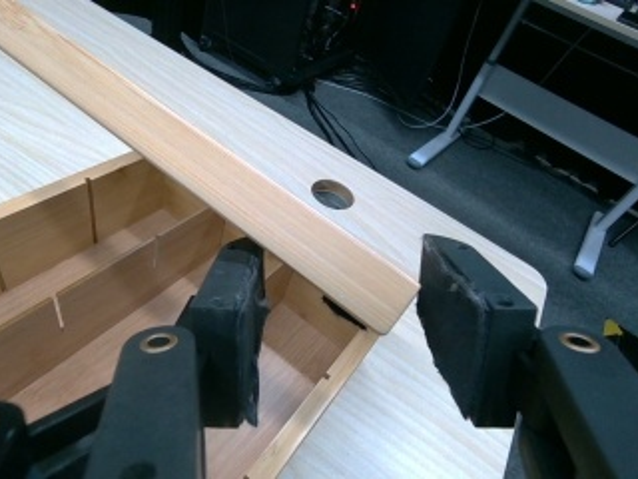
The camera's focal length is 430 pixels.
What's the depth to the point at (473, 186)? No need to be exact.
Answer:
approx. 73 inches
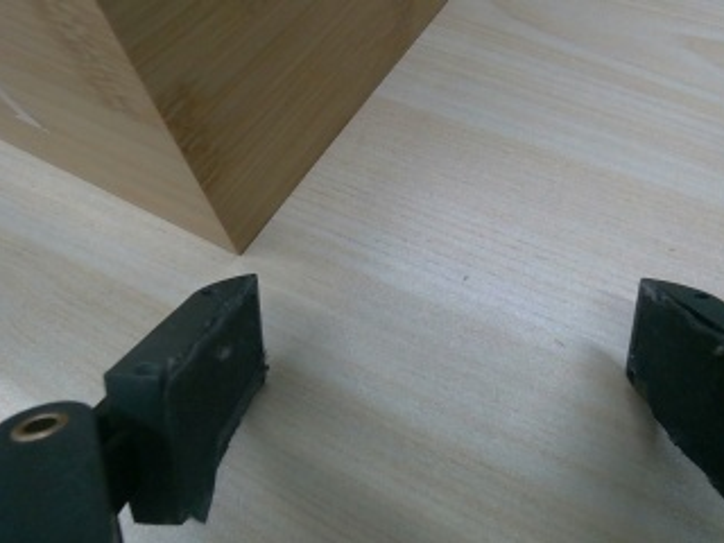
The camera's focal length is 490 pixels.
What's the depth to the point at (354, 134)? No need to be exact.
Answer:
approx. 5 inches
